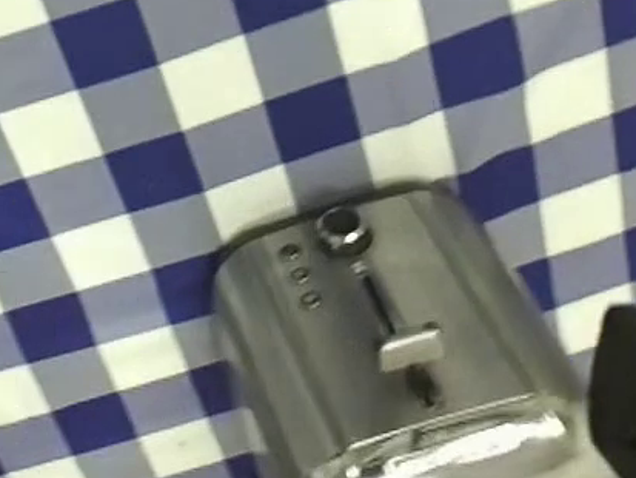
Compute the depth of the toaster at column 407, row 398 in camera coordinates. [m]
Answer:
Approx. 0.513 metres
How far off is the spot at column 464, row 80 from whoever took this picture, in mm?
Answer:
Approx. 620 millimetres
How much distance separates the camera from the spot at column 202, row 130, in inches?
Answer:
Approx. 23.5 inches
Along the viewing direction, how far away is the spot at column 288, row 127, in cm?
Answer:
Approx. 60.9 centimetres
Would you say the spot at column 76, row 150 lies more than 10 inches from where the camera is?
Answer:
Yes
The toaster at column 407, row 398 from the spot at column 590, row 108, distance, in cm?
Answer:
Approx. 22.1 centimetres
